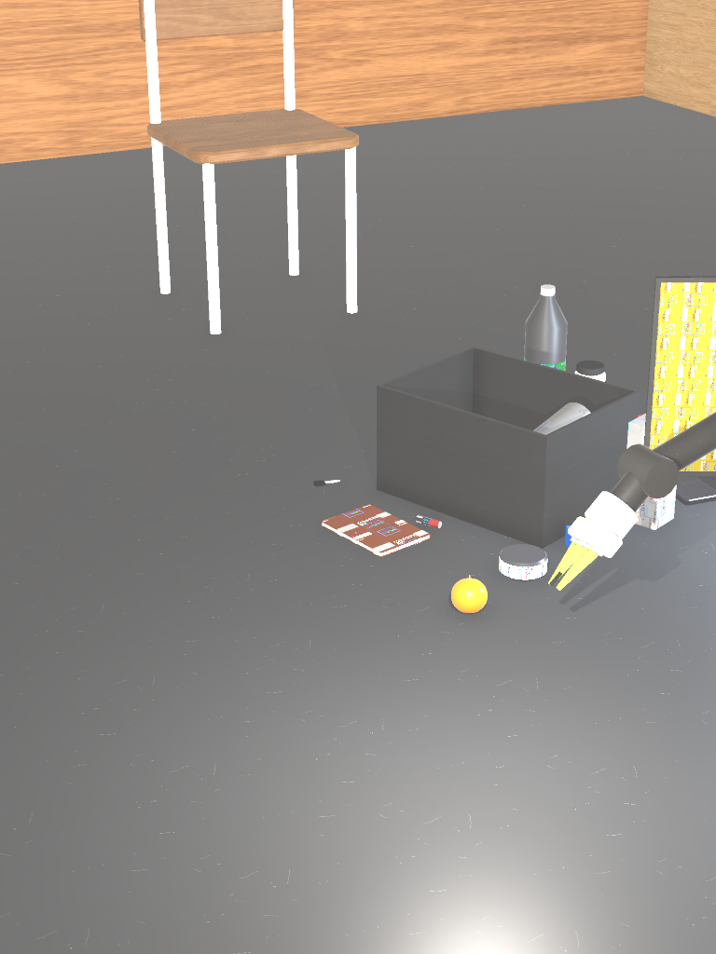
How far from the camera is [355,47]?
6.269m

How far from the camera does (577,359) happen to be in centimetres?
388.5

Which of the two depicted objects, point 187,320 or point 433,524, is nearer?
point 433,524

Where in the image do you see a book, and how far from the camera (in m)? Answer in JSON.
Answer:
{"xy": [376, 530], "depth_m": 3.006}

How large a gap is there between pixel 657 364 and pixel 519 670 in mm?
642

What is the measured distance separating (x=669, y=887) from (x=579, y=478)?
3.472ft

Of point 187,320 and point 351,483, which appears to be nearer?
point 351,483

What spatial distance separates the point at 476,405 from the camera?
3.345 m

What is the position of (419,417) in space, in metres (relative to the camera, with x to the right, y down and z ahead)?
(0.115, -0.112, 3.058)

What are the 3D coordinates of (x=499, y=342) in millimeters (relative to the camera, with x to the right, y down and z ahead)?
(349, -333, 4002)

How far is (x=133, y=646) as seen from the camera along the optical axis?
2638 millimetres

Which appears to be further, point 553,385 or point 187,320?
point 187,320

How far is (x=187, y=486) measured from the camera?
3.217 metres

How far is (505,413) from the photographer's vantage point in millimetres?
3299

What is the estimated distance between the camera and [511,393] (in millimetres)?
3273

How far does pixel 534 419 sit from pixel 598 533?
72.4 centimetres

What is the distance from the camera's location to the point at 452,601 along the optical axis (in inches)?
107.17

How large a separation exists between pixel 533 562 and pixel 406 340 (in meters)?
1.303
